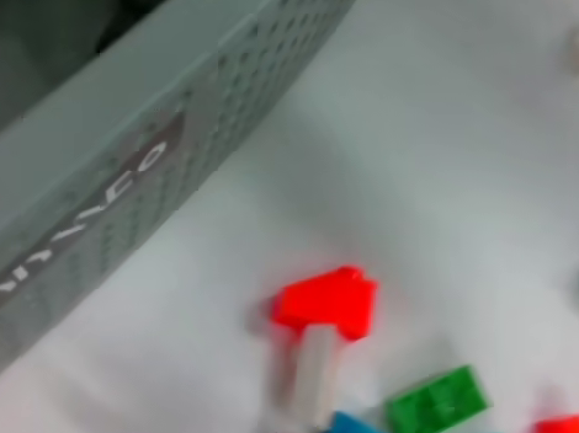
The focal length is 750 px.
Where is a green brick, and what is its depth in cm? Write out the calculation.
Pixel: (447, 400)
Edges: (392, 427), (478, 386)
Size in pixels = √((478 - 392)² + (427 - 386)²) = 95 px
Actual size ≈ 3.2 cm
Distance from the camera = focal length · actual size / size in pixels = 750 · 3.2 / 95 = 25.3 cm
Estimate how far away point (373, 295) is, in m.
0.256
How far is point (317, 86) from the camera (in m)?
0.291
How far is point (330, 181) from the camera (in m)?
0.280
